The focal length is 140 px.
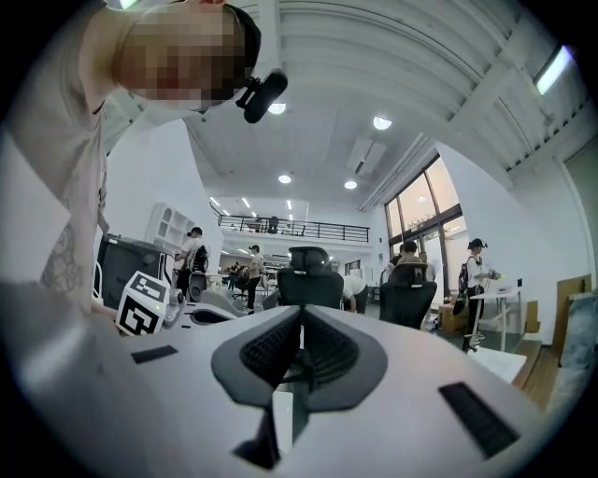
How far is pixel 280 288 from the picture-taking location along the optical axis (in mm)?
974

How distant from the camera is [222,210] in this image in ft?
19.499

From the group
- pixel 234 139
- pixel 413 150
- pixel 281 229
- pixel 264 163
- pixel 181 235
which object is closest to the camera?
pixel 181 235

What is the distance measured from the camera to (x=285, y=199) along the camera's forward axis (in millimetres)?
5517

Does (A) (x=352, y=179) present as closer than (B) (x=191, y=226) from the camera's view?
No

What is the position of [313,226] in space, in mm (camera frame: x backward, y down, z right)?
(-5612, -477, 442)

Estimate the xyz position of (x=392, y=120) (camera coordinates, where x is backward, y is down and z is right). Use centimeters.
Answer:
(-260.0, -300.4, 230.8)

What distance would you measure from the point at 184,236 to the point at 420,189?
6.050 metres

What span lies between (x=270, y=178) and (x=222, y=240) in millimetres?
3009

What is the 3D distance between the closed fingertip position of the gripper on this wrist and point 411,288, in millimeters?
1104

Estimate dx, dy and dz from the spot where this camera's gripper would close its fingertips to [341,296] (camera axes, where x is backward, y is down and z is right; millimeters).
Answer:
(-666, 287, 234)

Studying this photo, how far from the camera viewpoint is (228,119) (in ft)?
10.234

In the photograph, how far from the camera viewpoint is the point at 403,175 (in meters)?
3.568

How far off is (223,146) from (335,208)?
16.049 ft

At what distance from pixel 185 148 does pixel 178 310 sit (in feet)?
10.661

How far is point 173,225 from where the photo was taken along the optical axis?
1923 mm

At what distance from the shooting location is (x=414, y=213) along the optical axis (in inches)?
140.61

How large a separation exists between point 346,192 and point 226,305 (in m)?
5.756

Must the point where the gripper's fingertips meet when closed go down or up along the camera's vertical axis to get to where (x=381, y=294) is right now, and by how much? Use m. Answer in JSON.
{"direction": "down", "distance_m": 0.362}

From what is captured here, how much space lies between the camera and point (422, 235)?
320.2cm

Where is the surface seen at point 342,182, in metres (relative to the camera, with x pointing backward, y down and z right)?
(-5.328, -2.242, 1.603)

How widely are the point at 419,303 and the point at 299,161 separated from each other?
5.043m

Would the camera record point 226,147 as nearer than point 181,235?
No

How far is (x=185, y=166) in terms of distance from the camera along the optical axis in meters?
2.084

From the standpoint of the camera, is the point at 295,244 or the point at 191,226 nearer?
the point at 191,226

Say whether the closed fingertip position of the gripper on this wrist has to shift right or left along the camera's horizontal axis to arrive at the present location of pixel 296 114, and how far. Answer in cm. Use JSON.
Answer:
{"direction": "left", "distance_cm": 14.9}

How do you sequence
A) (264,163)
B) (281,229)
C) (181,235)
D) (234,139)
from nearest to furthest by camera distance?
(181,235), (234,139), (264,163), (281,229)
